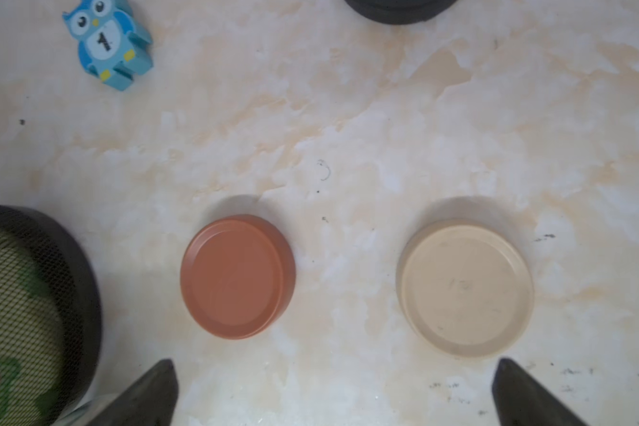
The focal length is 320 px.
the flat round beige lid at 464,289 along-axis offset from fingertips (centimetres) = 10.0
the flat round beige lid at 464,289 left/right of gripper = right
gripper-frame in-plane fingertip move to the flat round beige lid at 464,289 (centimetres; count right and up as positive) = (8.3, -5.2)
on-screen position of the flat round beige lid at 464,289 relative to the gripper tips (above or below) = above
